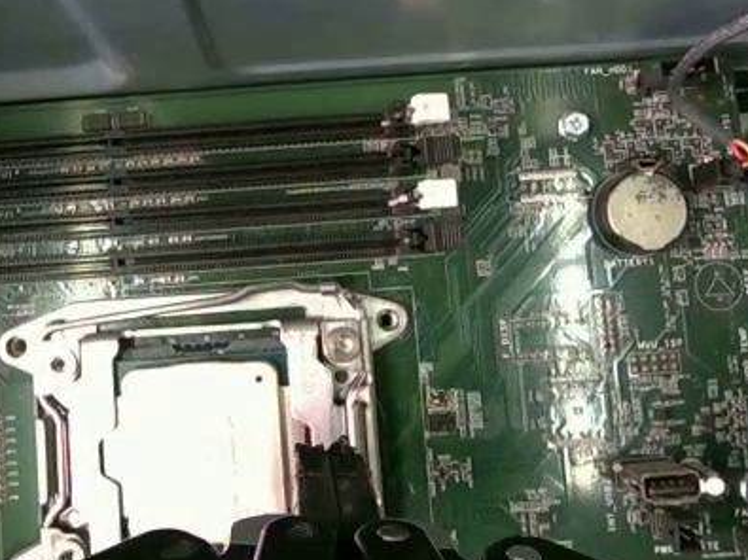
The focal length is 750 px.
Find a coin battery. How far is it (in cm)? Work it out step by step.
Location: (644, 207)
Edges: (597, 237), (681, 185)
Size in the image = √((681 - 597)² + (237 - 185)²) = 99 px
Real size ≈ 2.4 cm
Depth = focal length · real size / size in the image = 750 · 2.4 / 99 = 18.2 cm
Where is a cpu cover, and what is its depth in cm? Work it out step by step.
Location: (76, 392)
Edges: (38, 444), (374, 416)
Size in the image = √((374 - 38)² + (444 - 416)²) = 337 px
Real size ≈ 8.2 cm
Depth = focal length · real size / size in the image = 750 · 8.2 / 337 = 18.2 cm
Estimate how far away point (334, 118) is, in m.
0.191
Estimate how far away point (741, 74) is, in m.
0.209
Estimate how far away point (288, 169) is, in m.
0.190
